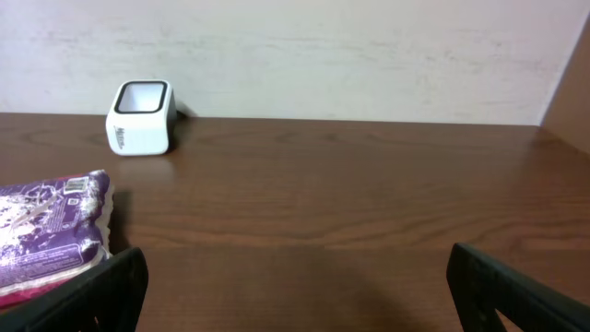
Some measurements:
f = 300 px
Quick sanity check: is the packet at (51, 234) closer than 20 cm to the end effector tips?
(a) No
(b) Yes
a
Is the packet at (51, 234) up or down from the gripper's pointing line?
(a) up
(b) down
b
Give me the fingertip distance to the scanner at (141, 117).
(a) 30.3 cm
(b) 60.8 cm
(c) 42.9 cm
c
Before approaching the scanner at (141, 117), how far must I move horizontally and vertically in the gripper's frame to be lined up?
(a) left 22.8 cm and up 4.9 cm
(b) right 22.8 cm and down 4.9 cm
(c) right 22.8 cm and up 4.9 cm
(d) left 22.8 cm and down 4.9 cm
d
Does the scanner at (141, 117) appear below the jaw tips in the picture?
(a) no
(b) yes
a
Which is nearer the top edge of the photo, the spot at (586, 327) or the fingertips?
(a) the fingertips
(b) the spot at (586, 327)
a
